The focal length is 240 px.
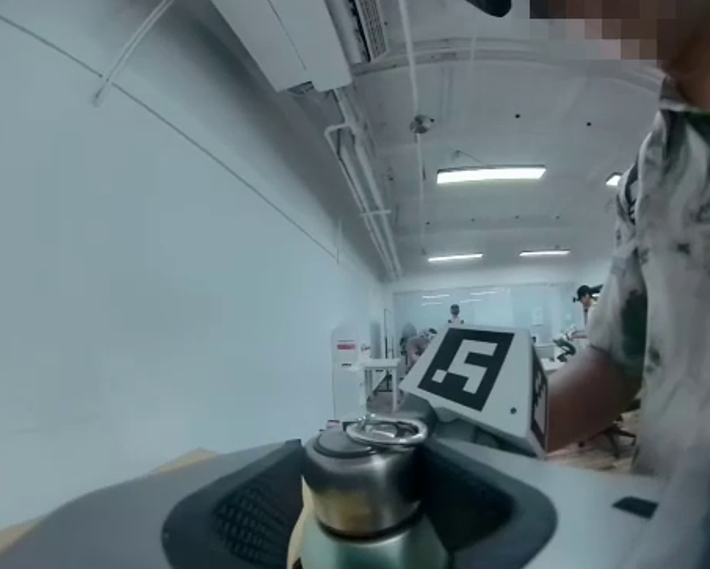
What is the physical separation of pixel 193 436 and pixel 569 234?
314.02 inches

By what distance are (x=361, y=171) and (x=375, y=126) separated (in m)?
0.953

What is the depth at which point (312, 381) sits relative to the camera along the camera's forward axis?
1.971 meters

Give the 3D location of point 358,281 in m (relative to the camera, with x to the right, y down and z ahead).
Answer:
(0.052, -0.055, 3.998)

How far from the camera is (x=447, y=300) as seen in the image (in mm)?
5701

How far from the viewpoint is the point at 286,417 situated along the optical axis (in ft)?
4.808

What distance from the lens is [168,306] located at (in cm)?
80.7

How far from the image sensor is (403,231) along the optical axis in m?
5.820

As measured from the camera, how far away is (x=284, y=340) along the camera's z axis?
64.31 inches

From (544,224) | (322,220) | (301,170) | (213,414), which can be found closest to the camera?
(213,414)

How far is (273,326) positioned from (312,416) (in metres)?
0.947

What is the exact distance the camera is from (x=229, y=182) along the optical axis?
1252 mm

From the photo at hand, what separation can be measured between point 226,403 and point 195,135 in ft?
4.450

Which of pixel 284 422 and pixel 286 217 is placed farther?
pixel 286 217

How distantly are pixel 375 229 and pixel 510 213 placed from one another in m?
3.627

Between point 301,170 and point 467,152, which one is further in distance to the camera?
point 467,152

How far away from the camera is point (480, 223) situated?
541.0 centimetres

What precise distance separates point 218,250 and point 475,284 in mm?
5888

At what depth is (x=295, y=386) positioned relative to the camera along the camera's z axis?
167.8 cm

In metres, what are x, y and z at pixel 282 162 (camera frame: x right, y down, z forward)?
(-0.604, -1.048, 1.901)

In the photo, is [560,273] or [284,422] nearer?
[284,422]

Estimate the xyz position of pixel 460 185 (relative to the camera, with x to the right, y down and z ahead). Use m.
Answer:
(1.901, -1.859, 4.071)

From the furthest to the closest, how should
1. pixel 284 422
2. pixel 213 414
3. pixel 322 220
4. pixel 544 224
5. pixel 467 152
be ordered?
pixel 544 224
pixel 467 152
pixel 322 220
pixel 284 422
pixel 213 414
